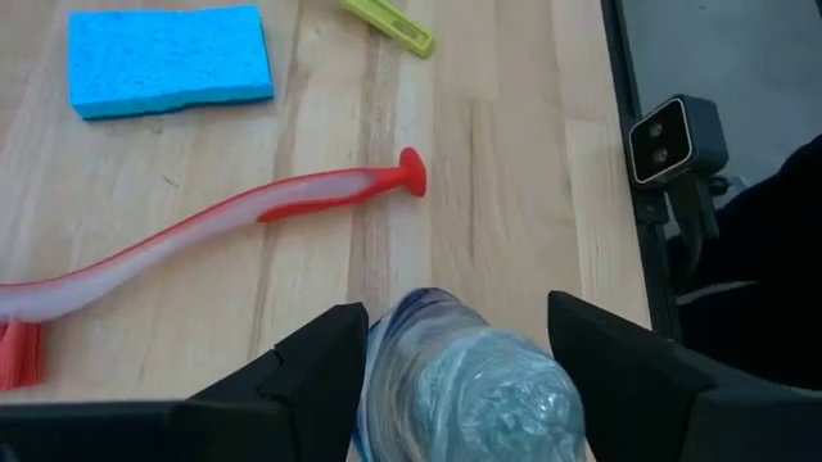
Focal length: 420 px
**Tell me how to nudge the arm so it's aiming right at the blue sponge at (158, 62).
1. 15.4 centimetres to the right, 6.8 centimetres up
2. 15.4 centimetres to the left, 6.8 centimetres down
3. 15.4 centimetres to the left, 6.8 centimetres up
4. 15.4 centimetres to the right, 6.8 centimetres down**
3

**If the end effector travels 9 centimetres straight along where it's pointed, does it stop short of the red brush at (35, 302)?
1. Yes
2. No**
2

**in gripper frame, up/down to the bottle at (501, 422)? (in cm)**
0.5 centimetres down

**Tell me whether the red brush at (35, 302) is left or right of the end effector.
1. left
2. right**
1

**How far in the gripper's pointing direction does the blue sponge at (158, 62) lie beyond the fingertips?
1. 9.4 centimetres
2. 15.3 centimetres
3. 25.1 centimetres
4. 5.7 centimetres**
2

